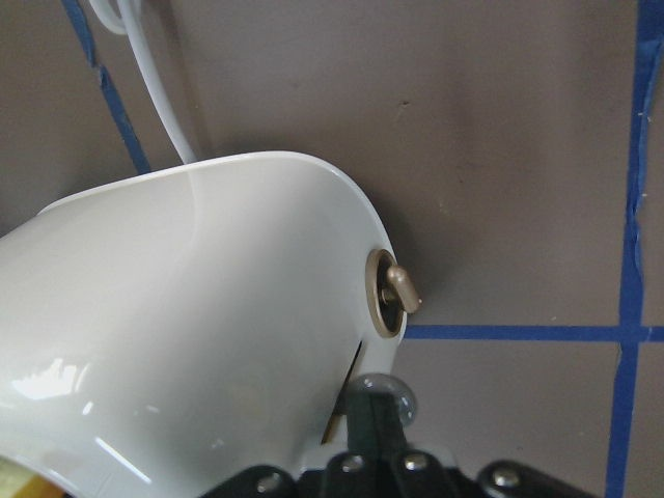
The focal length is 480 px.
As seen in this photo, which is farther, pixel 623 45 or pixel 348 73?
pixel 348 73

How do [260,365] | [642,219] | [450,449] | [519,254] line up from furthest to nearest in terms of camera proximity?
[450,449] → [519,254] → [642,219] → [260,365]

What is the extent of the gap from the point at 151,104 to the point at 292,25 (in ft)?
0.29

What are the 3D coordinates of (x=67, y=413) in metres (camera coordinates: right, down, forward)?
(-0.067, 0.041, 0.118)

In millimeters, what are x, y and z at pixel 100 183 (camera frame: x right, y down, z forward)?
(-142, -38, 286)

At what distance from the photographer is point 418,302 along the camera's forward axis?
0.696ft

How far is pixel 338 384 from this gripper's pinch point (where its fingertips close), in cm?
1.8

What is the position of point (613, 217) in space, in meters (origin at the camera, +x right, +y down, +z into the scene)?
(0.121, -0.013, 0.209)

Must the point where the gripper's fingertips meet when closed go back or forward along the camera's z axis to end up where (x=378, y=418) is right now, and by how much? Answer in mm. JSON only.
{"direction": "back", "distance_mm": 22}

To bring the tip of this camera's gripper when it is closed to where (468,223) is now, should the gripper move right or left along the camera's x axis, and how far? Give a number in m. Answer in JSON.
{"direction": "right", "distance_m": 0.052}

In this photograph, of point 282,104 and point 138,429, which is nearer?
point 138,429

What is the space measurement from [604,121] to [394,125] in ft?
0.28

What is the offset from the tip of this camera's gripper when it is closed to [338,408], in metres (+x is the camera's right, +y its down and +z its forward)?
(-0.011, -0.004, 0.006)

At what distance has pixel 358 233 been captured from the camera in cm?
20.6

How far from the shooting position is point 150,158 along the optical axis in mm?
265

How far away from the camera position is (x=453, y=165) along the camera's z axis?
0.22 m

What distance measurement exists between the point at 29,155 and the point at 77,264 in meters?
0.16

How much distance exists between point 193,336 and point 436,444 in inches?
9.27

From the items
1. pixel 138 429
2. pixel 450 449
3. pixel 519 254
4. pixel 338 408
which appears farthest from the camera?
pixel 450 449

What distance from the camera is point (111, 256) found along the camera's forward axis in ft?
0.56

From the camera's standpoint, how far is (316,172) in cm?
20.9

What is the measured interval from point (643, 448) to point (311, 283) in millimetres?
234

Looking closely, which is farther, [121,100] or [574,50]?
[121,100]

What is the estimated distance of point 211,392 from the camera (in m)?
0.13

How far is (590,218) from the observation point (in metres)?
0.21

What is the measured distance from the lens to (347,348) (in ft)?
0.58
